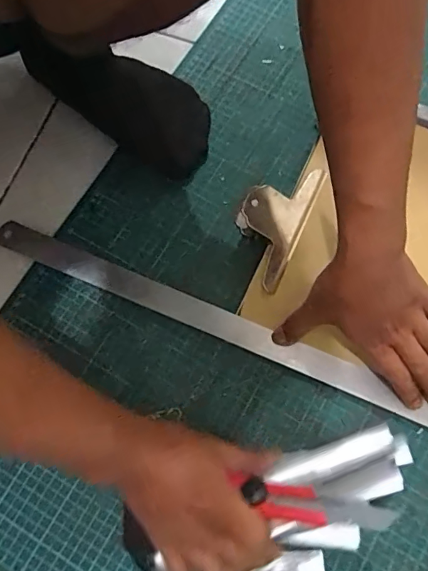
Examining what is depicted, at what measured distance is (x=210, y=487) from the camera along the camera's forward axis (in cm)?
34.8

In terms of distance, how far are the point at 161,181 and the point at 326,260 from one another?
19.4cm

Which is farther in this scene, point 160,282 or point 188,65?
point 188,65

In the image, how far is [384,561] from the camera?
38.5cm

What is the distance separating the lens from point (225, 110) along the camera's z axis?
1.688 ft

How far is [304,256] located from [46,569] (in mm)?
364

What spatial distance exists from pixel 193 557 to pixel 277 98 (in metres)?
0.46

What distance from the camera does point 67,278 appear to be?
479 mm

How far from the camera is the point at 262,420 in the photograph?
1.401ft

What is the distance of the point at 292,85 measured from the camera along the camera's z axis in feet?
1.71

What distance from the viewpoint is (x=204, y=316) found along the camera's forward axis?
0.45 metres

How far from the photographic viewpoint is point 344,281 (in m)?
0.35

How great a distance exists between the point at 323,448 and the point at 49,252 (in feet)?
1.09

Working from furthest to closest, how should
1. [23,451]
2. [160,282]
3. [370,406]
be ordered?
[160,282] > [370,406] > [23,451]

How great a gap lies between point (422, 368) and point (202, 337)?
204 millimetres

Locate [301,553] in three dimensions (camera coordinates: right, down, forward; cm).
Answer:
(7.5, 22.9, 38.8)

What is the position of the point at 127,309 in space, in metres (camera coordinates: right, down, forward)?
(-0.085, 0.024, 0.463)

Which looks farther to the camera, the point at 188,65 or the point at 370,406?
the point at 188,65

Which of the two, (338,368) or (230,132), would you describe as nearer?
(338,368)

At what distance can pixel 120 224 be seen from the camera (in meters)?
0.49

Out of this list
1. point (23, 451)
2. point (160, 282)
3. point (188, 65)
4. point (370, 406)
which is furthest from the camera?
point (188, 65)

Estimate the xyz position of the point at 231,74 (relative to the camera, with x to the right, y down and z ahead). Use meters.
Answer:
(0.021, -0.246, 0.527)

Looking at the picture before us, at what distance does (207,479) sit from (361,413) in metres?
0.16
